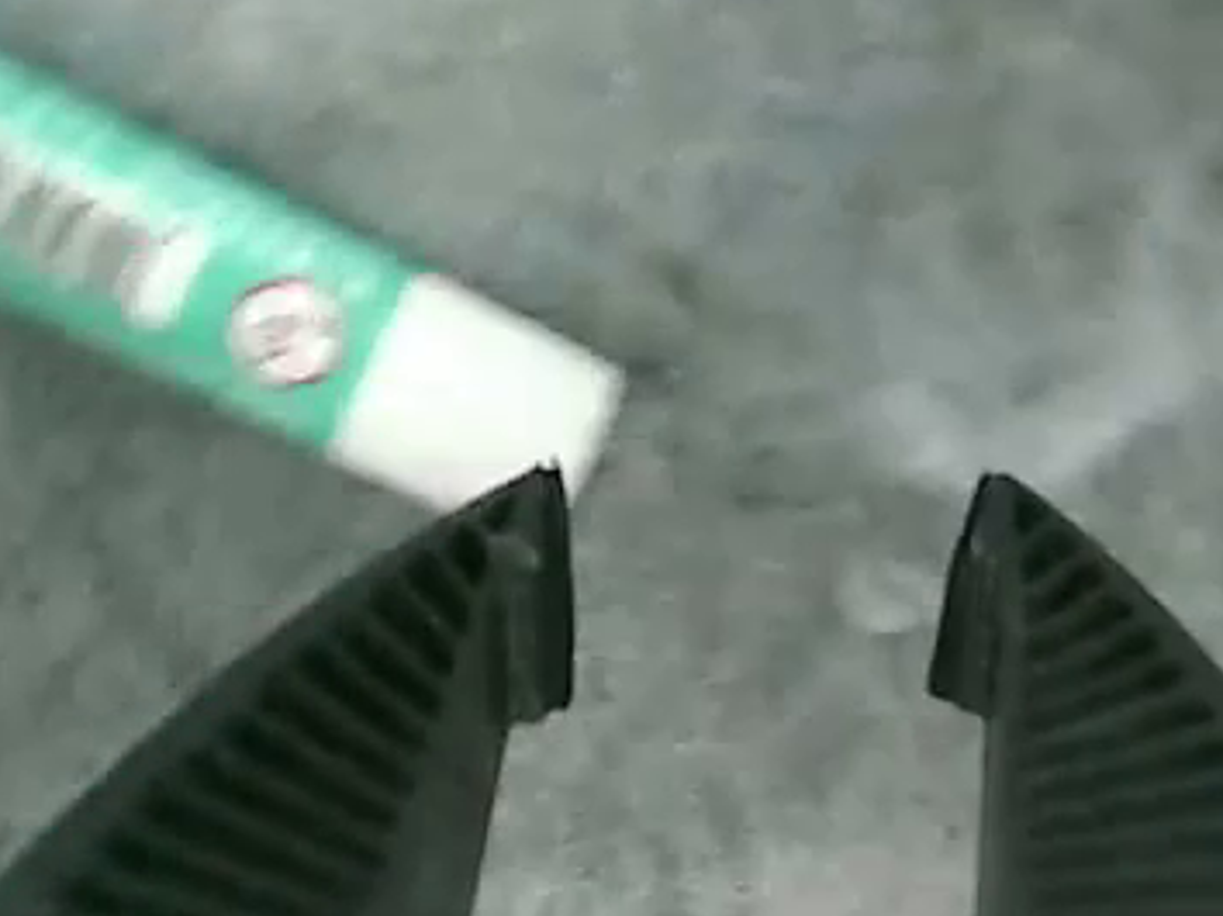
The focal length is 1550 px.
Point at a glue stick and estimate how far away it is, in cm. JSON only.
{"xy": [143, 267], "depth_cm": 14.6}
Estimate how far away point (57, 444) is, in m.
0.158
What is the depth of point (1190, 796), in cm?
9.4
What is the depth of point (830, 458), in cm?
16.5
